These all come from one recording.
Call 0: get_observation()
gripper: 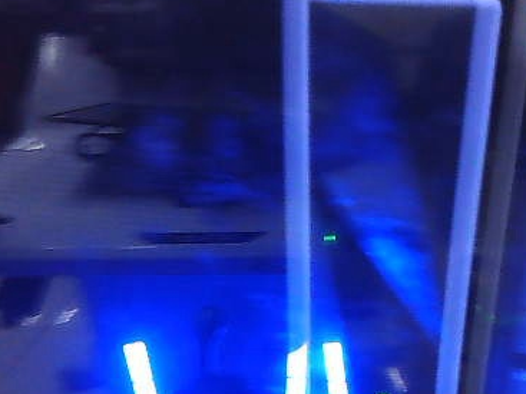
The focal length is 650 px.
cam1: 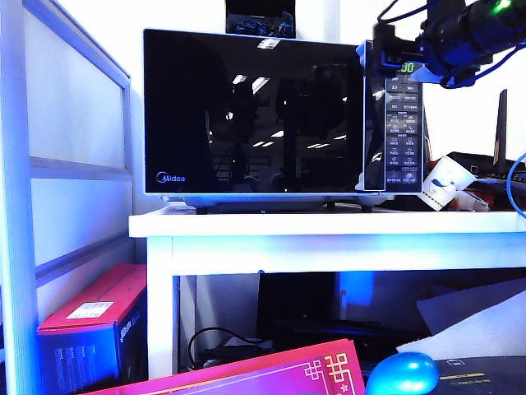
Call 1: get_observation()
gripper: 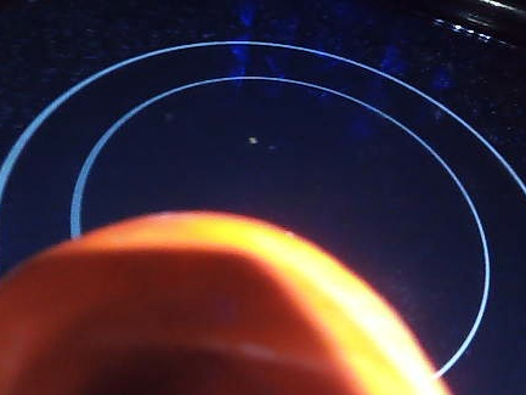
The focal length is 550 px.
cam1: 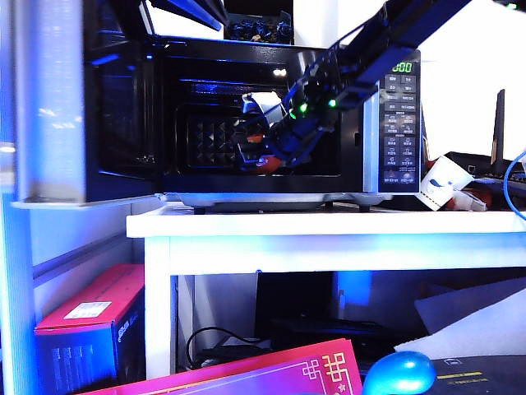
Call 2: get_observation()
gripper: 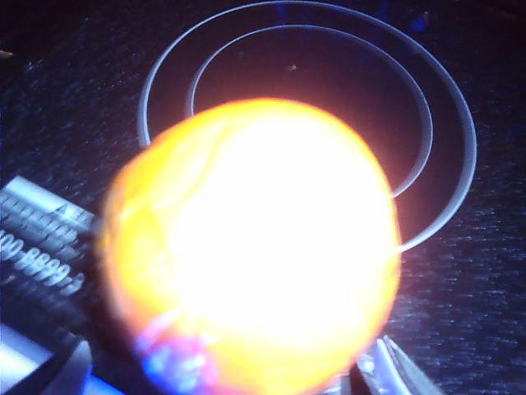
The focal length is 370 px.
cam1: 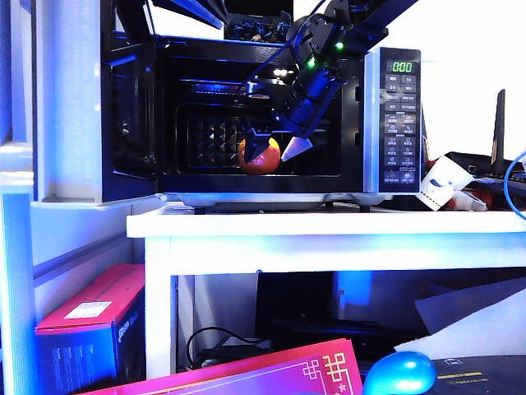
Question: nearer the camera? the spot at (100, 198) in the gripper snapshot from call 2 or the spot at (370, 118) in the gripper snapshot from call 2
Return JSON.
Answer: {"answer": "spot at (100, 198) in the gripper snapshot from call 2"}

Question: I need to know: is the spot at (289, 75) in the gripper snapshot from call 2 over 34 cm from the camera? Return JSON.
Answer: {"answer": false}

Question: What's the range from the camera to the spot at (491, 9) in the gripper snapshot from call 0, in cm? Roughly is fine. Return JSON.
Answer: {"answer_cm": 11}

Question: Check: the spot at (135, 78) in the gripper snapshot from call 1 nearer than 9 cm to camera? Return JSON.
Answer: {"answer": false}

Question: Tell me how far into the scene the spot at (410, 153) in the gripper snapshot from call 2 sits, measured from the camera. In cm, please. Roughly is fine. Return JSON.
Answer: {"answer_cm": 17}

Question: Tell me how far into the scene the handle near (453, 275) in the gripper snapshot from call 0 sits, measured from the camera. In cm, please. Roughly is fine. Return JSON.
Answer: {"answer_cm": 14}

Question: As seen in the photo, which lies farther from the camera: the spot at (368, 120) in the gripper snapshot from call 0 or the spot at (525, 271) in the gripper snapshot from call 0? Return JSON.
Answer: {"answer": "spot at (525, 271) in the gripper snapshot from call 0"}

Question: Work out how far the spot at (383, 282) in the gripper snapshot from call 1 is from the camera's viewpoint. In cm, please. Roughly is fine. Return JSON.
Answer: {"answer_cm": 15}

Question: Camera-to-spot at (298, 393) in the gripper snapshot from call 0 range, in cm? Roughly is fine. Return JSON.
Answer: {"answer_cm": 16}

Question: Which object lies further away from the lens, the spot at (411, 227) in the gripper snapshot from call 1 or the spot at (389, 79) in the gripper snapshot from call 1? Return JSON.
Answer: {"answer": "spot at (389, 79) in the gripper snapshot from call 1"}

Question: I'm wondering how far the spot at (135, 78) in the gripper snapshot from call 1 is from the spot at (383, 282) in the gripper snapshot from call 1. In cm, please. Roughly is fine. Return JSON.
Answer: {"answer_cm": 10}

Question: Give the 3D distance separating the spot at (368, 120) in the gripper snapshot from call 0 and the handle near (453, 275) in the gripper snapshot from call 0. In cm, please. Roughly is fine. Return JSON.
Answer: {"answer_cm": 4}

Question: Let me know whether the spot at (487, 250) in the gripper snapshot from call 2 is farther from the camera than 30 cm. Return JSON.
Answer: {"answer": false}

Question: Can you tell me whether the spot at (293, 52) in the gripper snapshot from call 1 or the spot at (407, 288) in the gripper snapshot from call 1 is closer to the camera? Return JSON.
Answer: {"answer": "spot at (407, 288) in the gripper snapshot from call 1"}

